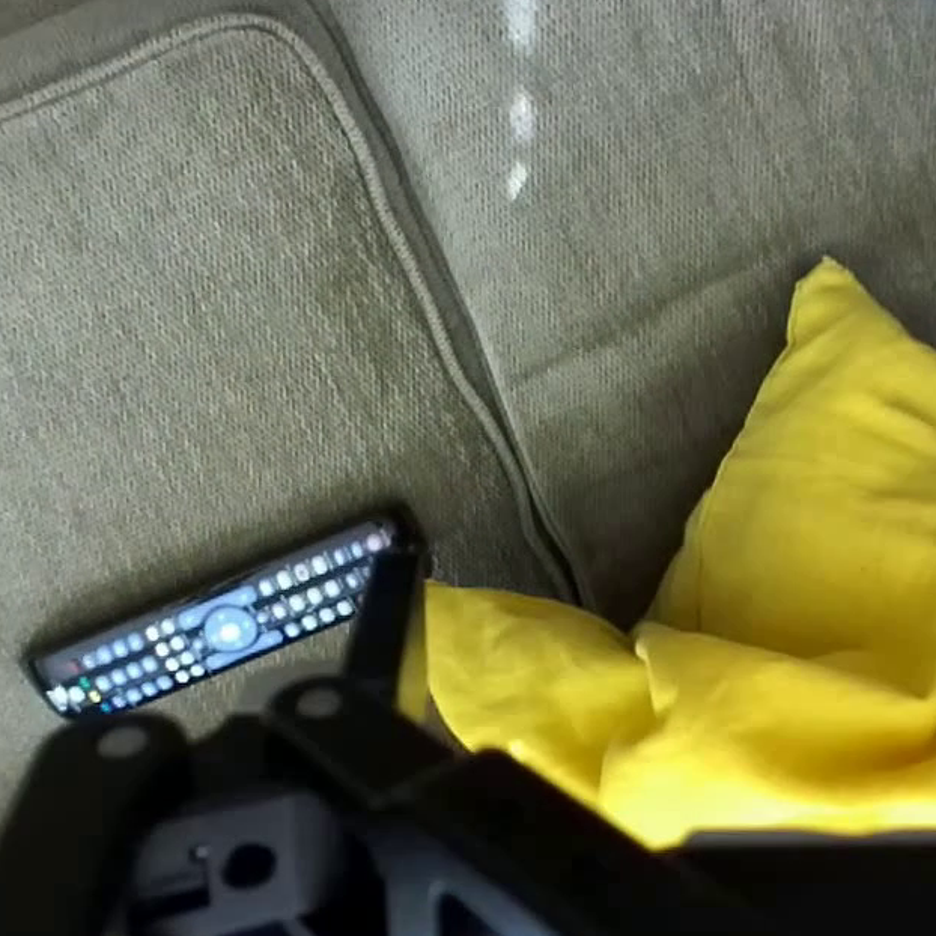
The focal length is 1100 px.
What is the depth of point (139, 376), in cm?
53.0
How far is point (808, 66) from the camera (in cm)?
48.4
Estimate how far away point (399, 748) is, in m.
0.11
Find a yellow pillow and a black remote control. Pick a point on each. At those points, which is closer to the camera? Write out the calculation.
Yellow pillow: pixel (802, 703), depth ~ 39.5 cm
Black remote control: pixel (280, 601), depth ~ 56.0 cm
Depths: 39.5 < 56.0
Answer: yellow pillow
